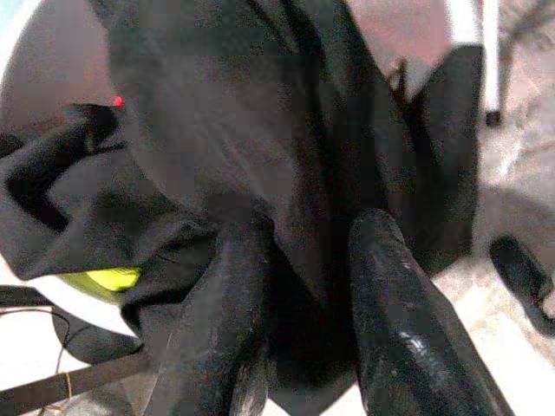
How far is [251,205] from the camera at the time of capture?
8.8 centimetres

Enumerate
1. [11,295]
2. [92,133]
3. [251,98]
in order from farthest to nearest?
[11,295] > [92,133] > [251,98]

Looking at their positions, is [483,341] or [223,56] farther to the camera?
[483,341]

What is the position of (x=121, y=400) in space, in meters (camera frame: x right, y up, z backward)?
(-0.351, -0.424, -0.774)

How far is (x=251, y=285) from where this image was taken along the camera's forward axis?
0.065m

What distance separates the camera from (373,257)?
7.0 centimetres

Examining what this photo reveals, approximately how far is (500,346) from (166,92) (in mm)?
731

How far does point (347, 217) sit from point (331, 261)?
1.7 centimetres

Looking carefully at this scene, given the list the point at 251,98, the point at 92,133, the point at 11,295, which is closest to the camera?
the point at 251,98

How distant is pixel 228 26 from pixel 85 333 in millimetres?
858

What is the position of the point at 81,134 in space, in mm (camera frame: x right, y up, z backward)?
(-116, 44, -204)

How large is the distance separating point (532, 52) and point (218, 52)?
2.807 ft

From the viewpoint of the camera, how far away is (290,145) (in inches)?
3.33

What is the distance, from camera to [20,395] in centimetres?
51.1

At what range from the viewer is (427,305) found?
6.0cm

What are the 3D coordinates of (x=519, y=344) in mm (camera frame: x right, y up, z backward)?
(425, -240, -619)

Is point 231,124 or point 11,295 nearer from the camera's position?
point 231,124

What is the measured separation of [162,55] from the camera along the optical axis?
101mm

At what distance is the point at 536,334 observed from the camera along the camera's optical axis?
61.8 centimetres

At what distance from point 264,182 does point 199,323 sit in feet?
0.123

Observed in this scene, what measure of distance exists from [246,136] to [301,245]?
32mm

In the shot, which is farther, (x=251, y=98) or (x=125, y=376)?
(x=125, y=376)

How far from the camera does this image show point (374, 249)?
7.2 cm
